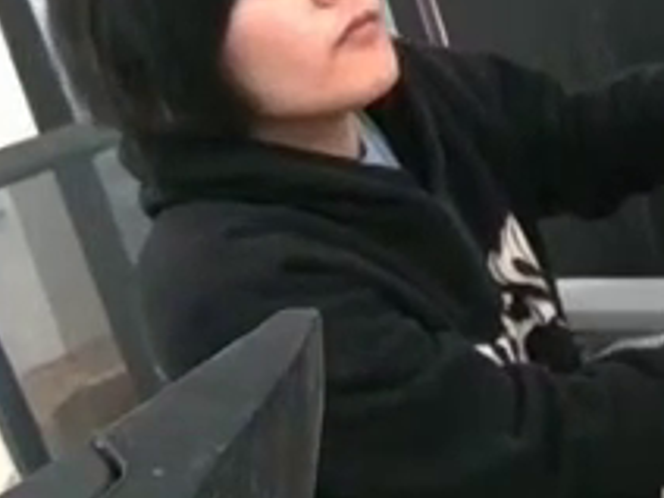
Operator: From this vantage point, how far off is the point at (349, 427), in mm? Return JSON.
Robot: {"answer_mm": 532}
Operator: Give me the depth of the point at (211, 61). (in mm) Return JSON.
Robot: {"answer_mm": 599}
Operator: From this vantage point, how far off is the point at (274, 295), in mm? Return JSON.
Robot: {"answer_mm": 567}
Operator: What distance is the point at (374, 258) from the camera at, in mm? Return JSON.
Robot: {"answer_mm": 600}
Operator: From where the camera stands, is the point at (543, 465) or the point at (317, 120) closer? Return JSON.
Robot: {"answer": "point at (543, 465)"}
Operator: At what distance from the camera does the point at (220, 233) appear, in mm? Return JSON.
Robot: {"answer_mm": 594}
